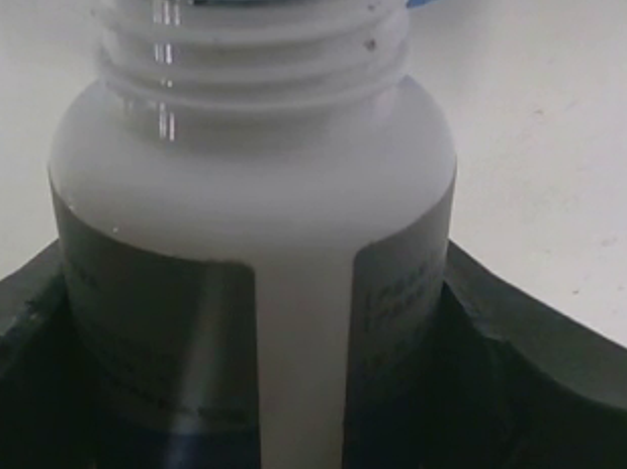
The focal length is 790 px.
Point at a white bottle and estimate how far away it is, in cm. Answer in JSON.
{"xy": [255, 162], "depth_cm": 8.8}
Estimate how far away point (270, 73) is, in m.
0.085
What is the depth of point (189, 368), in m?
0.093
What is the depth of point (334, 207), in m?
0.087
